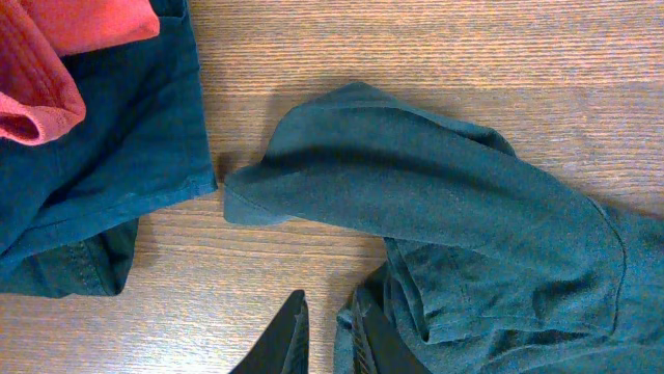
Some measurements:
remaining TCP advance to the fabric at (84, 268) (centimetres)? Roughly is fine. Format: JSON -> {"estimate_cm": 8}
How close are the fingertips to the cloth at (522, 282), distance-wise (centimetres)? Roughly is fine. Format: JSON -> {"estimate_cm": 14}
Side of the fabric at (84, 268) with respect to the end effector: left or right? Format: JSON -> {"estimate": "left"}
